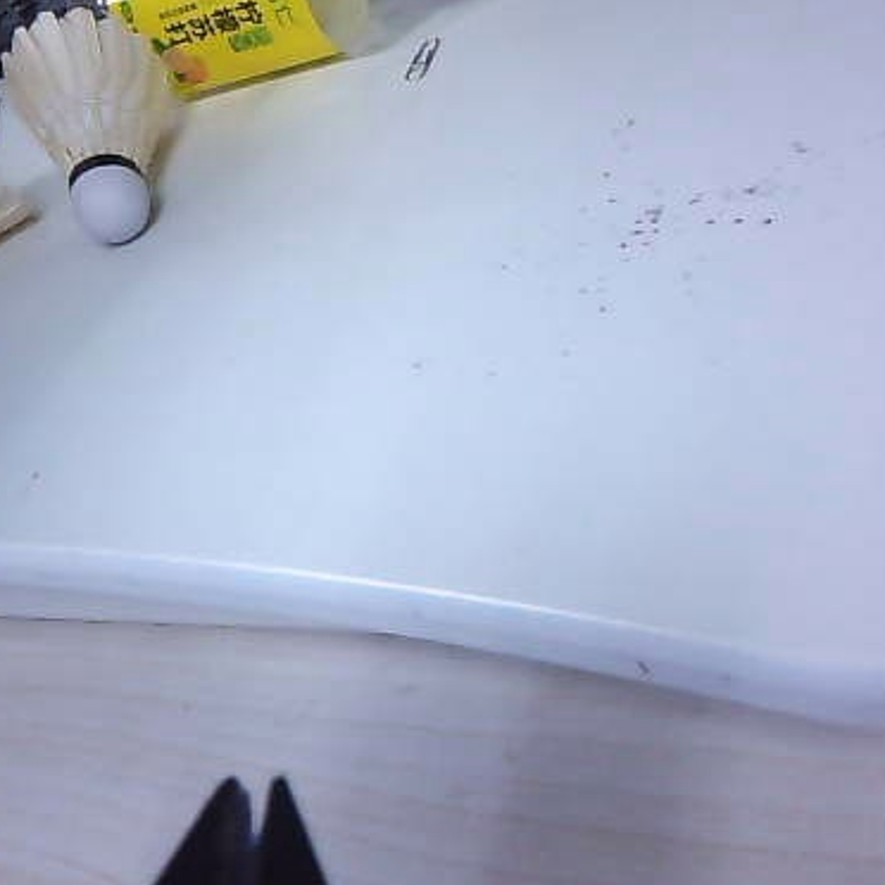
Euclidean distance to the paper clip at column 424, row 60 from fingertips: 13 in
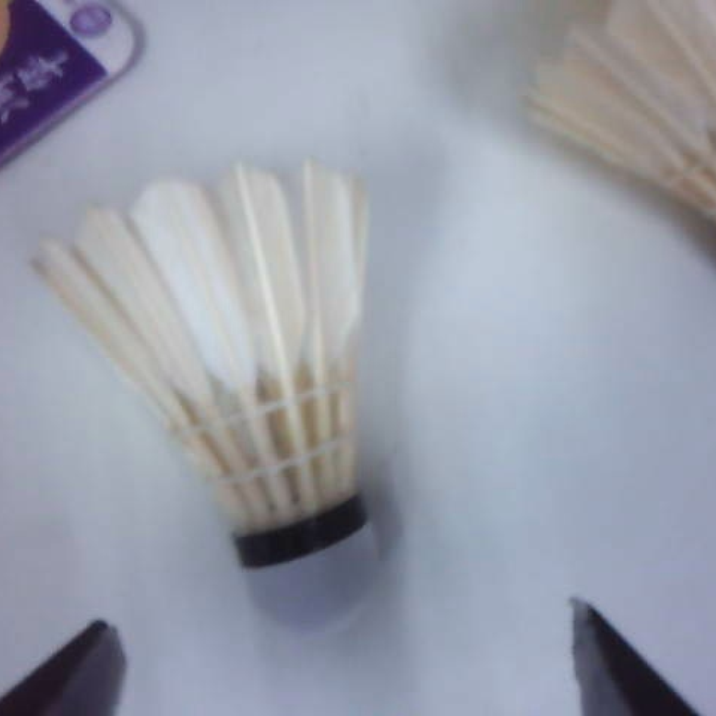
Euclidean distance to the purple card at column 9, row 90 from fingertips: 6 in
